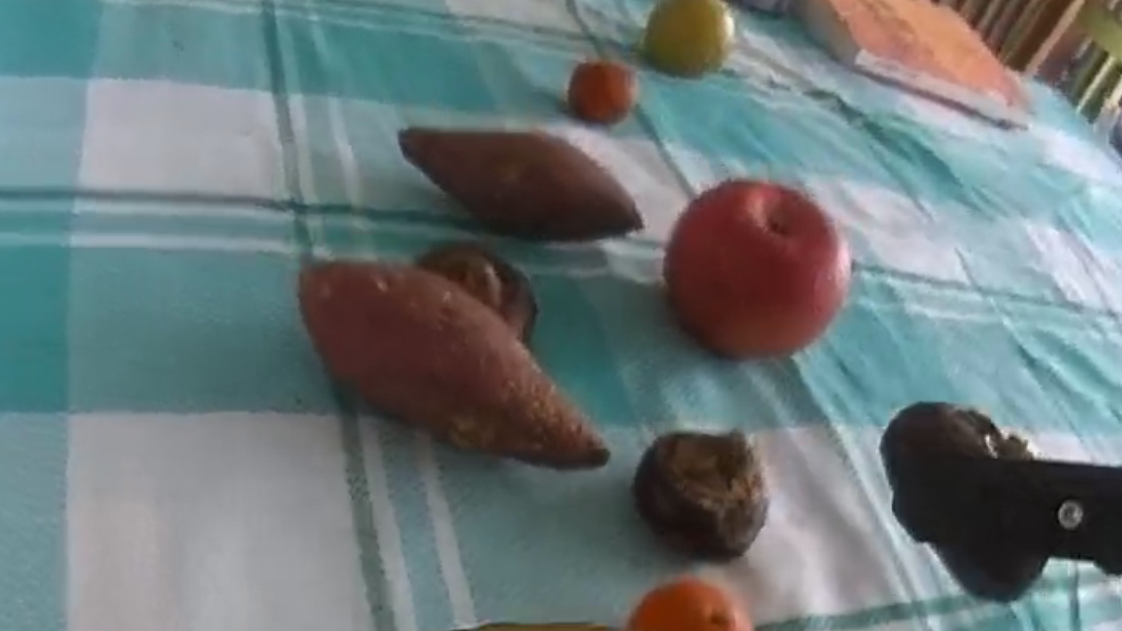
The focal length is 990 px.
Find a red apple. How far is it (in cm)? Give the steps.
Pixel: (756, 265)
Opposite edges: (665, 269), (851, 269)
Size in the image = 851 - 665 = 186 px
Real size ≈ 6.6 cm
Depth = focal length * real size / size in the image = 990 * 6.6 / 186 = 35.1 cm
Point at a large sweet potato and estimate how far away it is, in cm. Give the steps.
Pixel: (401, 337)
Opposite edges: (297, 287), (601, 439)
Size in the image = sqrt((601 - 297)^2 + (439 - 287)^2) = 340 px
Real size ≈ 9.5 cm
Depth = focal length * real size / size in the image = 990 * 9.5 / 340 = 27.7 cm
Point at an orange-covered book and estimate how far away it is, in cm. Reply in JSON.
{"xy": [908, 42], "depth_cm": 65.4}
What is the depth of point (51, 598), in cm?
21.5
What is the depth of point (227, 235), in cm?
31.2
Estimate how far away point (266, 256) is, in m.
0.311
